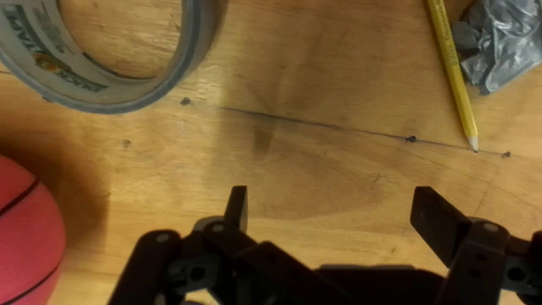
Input: How far is the pencil at x=455, y=72 from me, looking through this camera (centimetres)?
Output: Looks like 17.8 centimeters.
Input: Can you tell how far the point at x=200, y=59 is from the camera (centimetres)?
Output: The point at x=200, y=59 sits about 15.6 centimeters away.
Input: How far is the point at x=42, y=69 to the pencil at x=455, y=72 (centimetres)?
Output: roughly 20.9 centimeters
